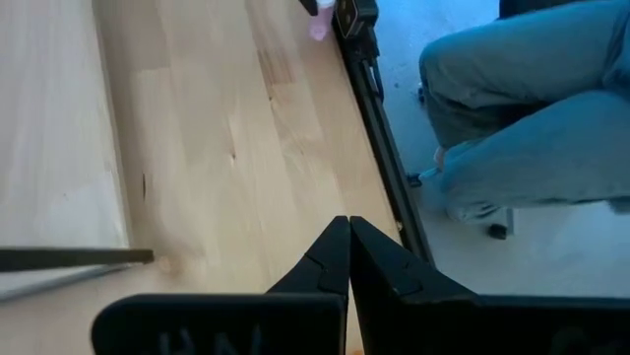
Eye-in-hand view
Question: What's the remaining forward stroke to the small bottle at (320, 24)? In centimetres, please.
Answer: ~28.6 cm.

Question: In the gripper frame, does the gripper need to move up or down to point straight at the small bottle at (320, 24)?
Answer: Up.

